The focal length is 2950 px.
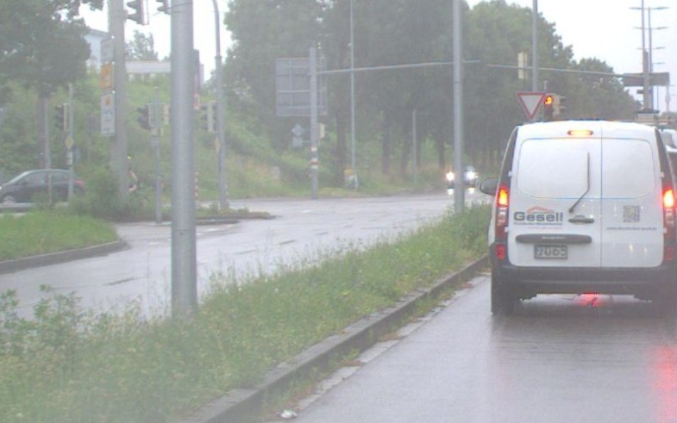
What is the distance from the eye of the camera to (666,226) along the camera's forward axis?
26.4 m

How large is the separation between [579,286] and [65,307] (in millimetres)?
13649

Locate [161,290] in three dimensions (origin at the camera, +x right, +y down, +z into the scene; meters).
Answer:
(-1.04, 0.46, 17.41)

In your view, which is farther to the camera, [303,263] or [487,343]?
[303,263]

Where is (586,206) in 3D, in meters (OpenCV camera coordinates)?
(2.23, -0.04, 26.45)

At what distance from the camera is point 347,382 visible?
18.5m

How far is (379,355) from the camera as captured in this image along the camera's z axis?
21.2 metres

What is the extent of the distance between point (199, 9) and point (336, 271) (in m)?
7.71

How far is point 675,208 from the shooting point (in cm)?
2641

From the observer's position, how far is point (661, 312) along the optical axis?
26680 mm

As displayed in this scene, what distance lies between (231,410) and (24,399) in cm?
253

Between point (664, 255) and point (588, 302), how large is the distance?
0.82 meters

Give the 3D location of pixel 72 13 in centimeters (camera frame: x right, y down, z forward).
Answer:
(-527, -392, 5901)

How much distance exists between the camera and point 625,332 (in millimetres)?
26567

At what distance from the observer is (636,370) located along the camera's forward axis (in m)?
26.4

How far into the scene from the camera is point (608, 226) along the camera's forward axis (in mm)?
26426

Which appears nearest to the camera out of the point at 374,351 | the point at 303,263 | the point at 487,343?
the point at 374,351

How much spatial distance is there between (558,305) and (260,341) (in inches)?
385

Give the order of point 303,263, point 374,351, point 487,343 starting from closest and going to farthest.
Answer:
1. point 374,351
2. point 487,343
3. point 303,263

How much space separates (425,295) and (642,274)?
1961 millimetres

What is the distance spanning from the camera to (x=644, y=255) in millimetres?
26442

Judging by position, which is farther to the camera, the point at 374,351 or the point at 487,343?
the point at 487,343
